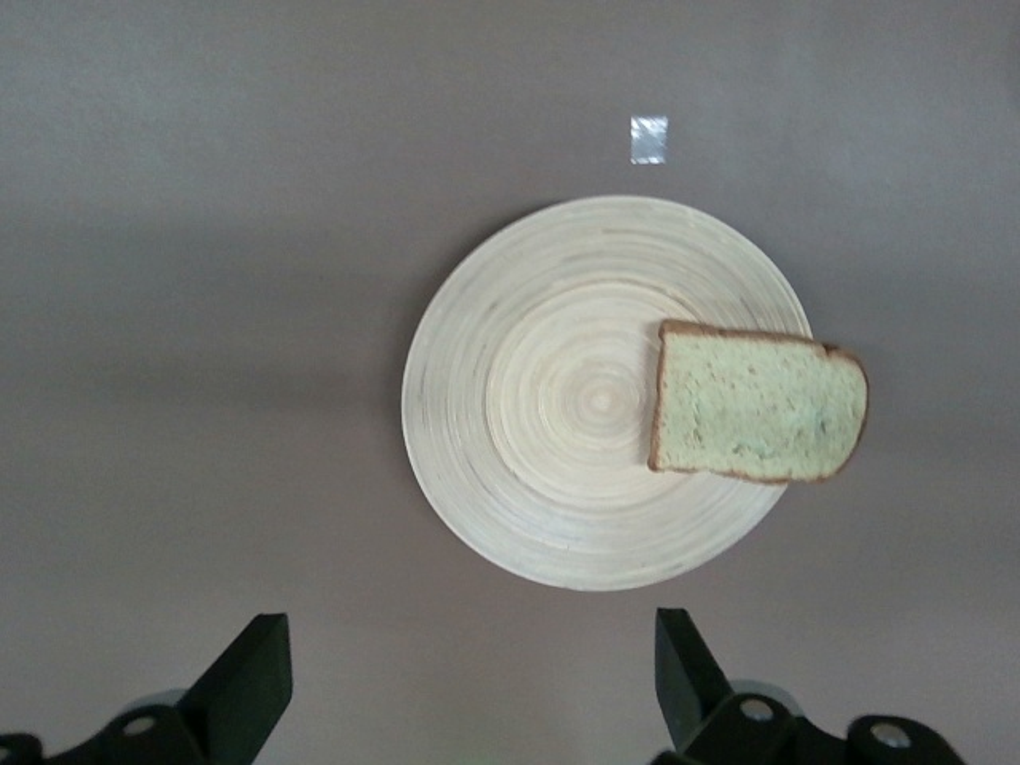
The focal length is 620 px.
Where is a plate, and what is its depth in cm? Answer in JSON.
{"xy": [529, 373], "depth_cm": 46.5}
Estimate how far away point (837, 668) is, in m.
0.58
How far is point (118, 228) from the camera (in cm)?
43.1
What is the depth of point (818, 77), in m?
0.41
